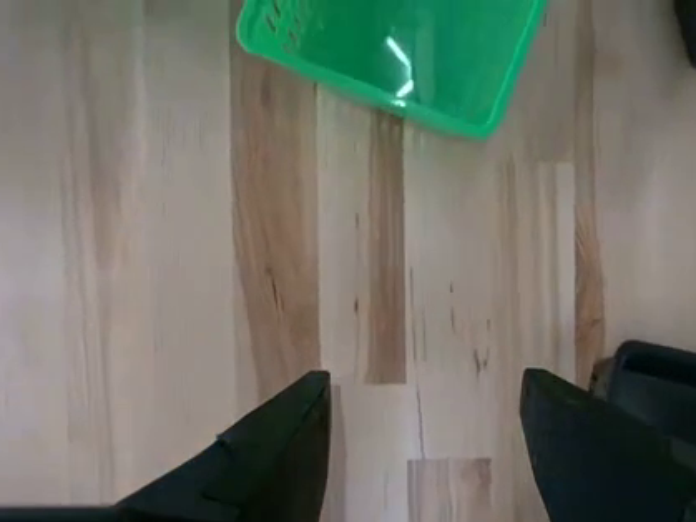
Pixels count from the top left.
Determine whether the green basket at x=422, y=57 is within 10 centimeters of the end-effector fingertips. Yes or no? no
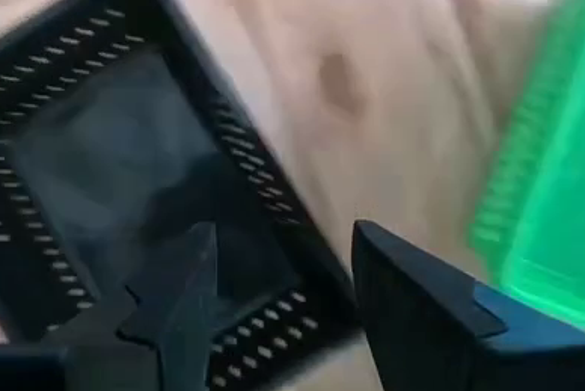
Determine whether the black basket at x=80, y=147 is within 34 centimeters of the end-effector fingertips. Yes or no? yes
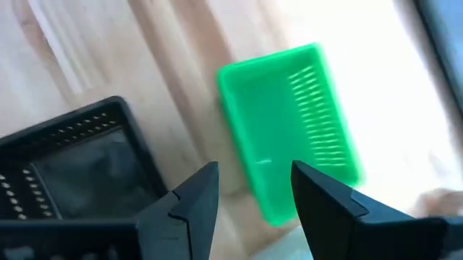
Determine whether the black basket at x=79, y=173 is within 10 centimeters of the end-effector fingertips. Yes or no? no
